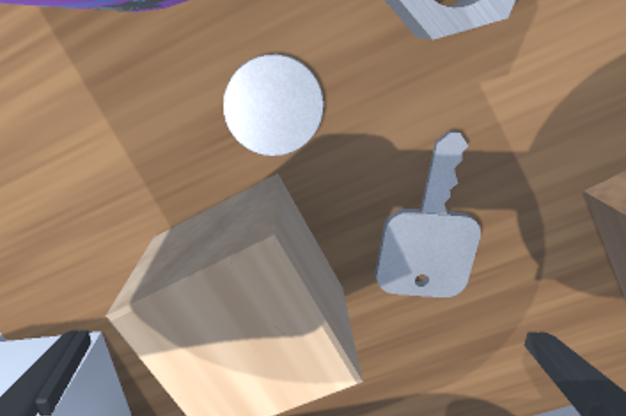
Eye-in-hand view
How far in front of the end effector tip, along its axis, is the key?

2.1 cm

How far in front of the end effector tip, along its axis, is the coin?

2.3 cm

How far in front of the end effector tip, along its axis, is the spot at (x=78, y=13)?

2.7 cm

